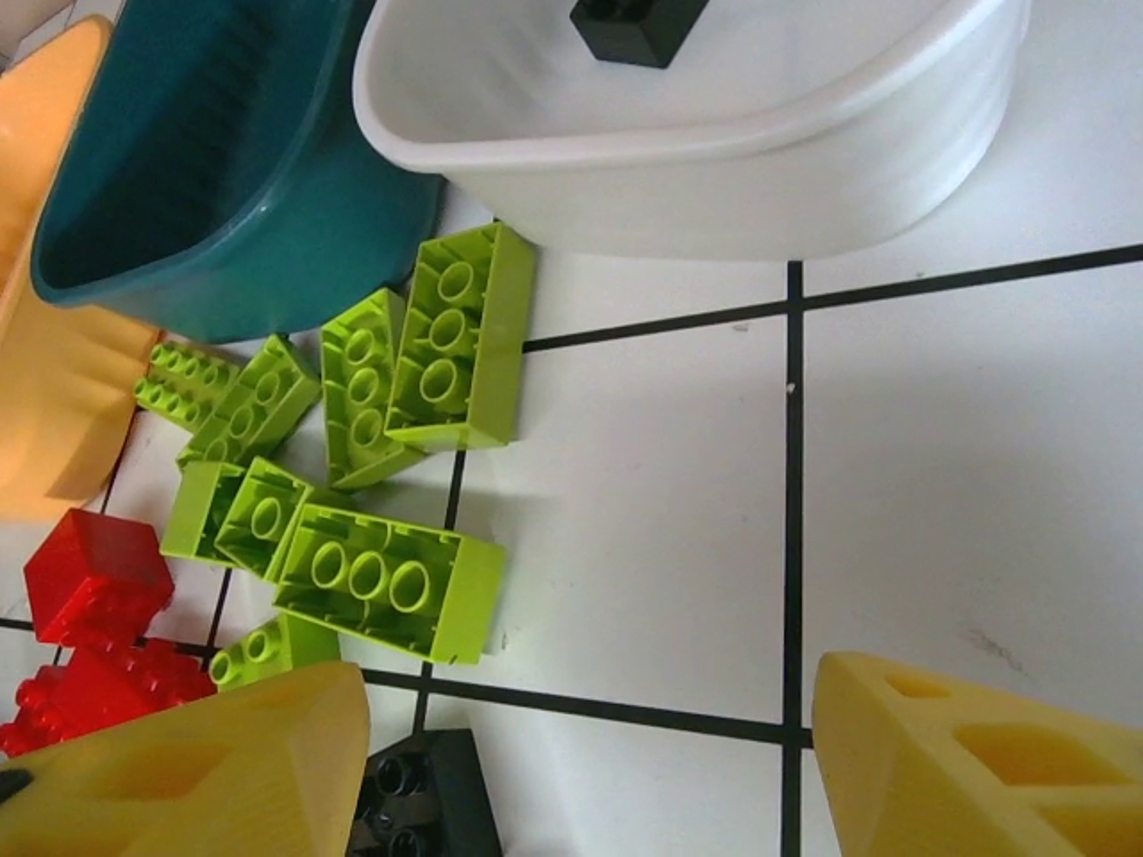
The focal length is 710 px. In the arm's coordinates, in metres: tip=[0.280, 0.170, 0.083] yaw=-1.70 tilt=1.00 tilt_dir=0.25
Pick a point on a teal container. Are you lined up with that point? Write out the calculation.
Teal container: pixel (279, 188)
Spot straight below the gripper: (752, 718)
Error right in the image ~ -0.093 m
Error up in the image ~ 0.136 m
Image right, in the arm's axes = (cos(yaw), sin(yaw)) = (cos(-1.70), sin(-1.70)) = (-0.129, -0.992)
Image up, in the arm's axes = (-sin(yaw), cos(yaw)) = (0.992, -0.129)
Move = error right * image right + error up * image up = -0.093 * (-0.129, -0.992) + 0.136 * (0.992, -0.129) = (0.147, 0.075) m
Target = tip + move = (0.280, 0.170) + (0.147, 0.075) = (0.427, 0.245) m
Distance to move = sqrt(0.147**2 + 0.075**2) = 0.165 m
Lined up (within 0.02 m)? 0.165 >= 0.02, so no
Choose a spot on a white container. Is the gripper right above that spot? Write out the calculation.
White container: pixel (808, 125)
Spot straight below the gripper: (752, 718)
Error right in the image ~ 0.040 m
Error up in the image ~ 0.087 m
Image right, in the arm's axes = (cos(yaw), sin(yaw)) = (cos(-1.70), sin(-1.70)) = (-0.129, -0.992)
Image up, in the arm's axes = (-sin(yaw), cos(yaw)) = (0.992, -0.129)
Move = error right * image right + error up * image up = 0.040 * (-0.129, -0.992) + 0.087 * (0.992, -0.129) = (0.081, -0.051) m
Target = tip + move = (0.280, 0.170) + (0.081, -0.051) = (0.361, 0.119) m
Distance to move = sqrt(0.081**2 + (-0.051)**2) = 0.096 m
Lined up (within 0.02 m)? 0.096 >= 0.02, so no
